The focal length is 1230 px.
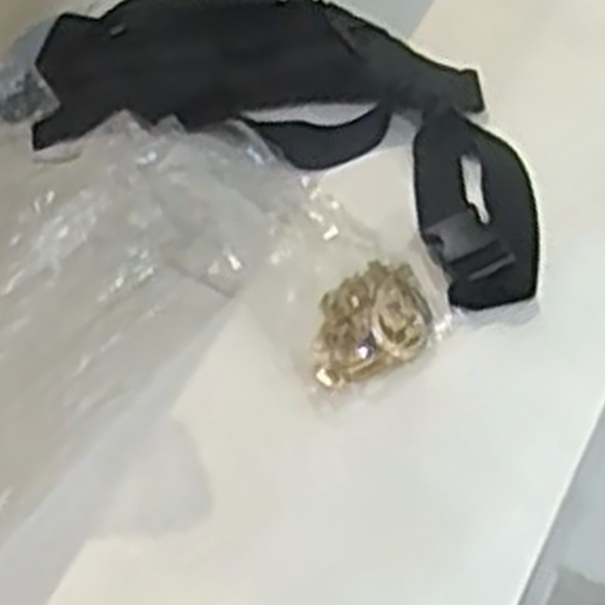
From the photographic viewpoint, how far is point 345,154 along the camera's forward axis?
36.76 inches

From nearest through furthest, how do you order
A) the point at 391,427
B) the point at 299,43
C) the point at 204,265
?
the point at 391,427 → the point at 204,265 → the point at 299,43

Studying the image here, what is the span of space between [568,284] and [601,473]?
33.9cm

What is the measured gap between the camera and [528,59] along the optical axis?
39.56 inches

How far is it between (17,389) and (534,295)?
0.35m

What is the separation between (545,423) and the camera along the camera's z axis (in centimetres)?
76.3

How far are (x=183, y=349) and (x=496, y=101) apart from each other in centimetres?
33.1

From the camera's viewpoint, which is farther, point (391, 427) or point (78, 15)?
point (78, 15)

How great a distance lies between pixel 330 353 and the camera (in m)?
0.80

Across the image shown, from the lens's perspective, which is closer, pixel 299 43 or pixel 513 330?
pixel 513 330

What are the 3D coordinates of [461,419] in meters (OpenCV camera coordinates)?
(0.098, 0.072, 0.769)

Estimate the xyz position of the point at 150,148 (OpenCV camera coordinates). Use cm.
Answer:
(-11.1, -11.3, 89.7)

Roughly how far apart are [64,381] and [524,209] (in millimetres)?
346

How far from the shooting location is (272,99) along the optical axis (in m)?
0.96

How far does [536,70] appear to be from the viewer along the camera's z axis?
3.269ft

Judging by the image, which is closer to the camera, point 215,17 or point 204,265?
point 204,265

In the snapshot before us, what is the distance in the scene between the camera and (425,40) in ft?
3.34

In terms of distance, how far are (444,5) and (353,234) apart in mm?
295

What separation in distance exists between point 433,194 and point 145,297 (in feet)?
0.73

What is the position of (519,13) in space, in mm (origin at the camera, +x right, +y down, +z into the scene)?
(187, -249, 1052)

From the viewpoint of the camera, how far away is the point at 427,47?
3.311ft

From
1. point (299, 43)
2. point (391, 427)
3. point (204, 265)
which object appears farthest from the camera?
point (299, 43)

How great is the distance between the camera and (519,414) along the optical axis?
0.77 metres
